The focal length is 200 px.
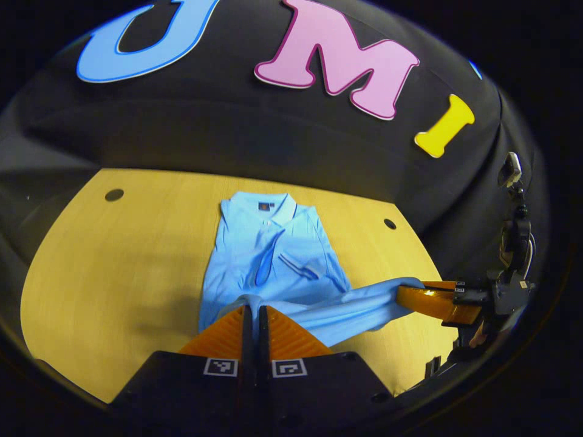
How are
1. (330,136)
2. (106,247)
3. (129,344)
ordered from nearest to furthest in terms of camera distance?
1. (129,344)
2. (106,247)
3. (330,136)

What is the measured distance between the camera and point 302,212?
516 millimetres

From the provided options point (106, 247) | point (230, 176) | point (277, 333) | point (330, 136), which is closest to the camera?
point (277, 333)

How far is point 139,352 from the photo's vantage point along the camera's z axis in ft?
0.498

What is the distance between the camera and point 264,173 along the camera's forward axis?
52.5 cm

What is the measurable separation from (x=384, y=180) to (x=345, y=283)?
0.422 m

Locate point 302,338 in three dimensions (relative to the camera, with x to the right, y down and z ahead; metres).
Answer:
(0.009, 0.074, 0.088)

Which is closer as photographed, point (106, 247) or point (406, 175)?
point (106, 247)

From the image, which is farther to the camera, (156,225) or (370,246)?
(370,246)

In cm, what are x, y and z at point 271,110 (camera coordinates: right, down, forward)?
(-3.1, -25.9, 35.0)

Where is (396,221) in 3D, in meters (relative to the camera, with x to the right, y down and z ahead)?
(0.399, 0.011, 0.656)

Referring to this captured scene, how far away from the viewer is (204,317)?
0.238m

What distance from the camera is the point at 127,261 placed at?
0.830ft

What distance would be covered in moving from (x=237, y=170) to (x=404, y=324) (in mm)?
621

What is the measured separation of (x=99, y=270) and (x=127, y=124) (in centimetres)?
37.1

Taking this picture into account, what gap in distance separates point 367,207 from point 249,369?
2.207 feet

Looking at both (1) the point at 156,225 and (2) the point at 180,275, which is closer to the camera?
(2) the point at 180,275

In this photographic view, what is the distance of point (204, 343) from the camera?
73 mm

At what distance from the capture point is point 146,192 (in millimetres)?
395

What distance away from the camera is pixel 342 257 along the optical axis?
444 millimetres

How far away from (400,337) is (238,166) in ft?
2.055

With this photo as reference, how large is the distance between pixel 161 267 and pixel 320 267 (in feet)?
1.018

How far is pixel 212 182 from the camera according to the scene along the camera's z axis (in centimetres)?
48.6
